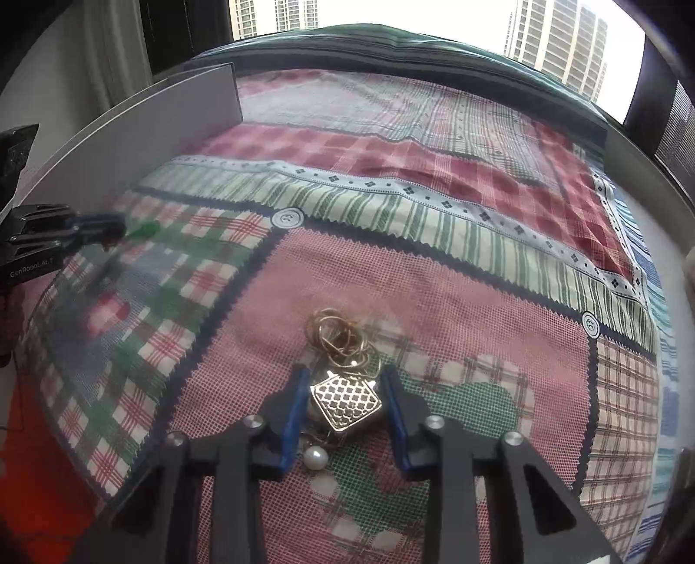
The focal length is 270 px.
Is the point at 157,129 more than 100 mm from where the picture was taken?
Yes.
the point at 269,214 vs the point at 389,75, which is further away
The point at 389,75.
Can you measure the point at 245,311 to the point at 457,144?
288 mm.
Between the point at 457,144 and the point at 314,248, which is at greater depth?
The point at 457,144.
Distance of the point at 245,311 from the lens?
145 mm.
Please compute the straight-line distance between the point at 269,214 and the point at 314,248.
52 mm.
Less than 100 mm from the camera: is that where the point at 177,206 is?
No.
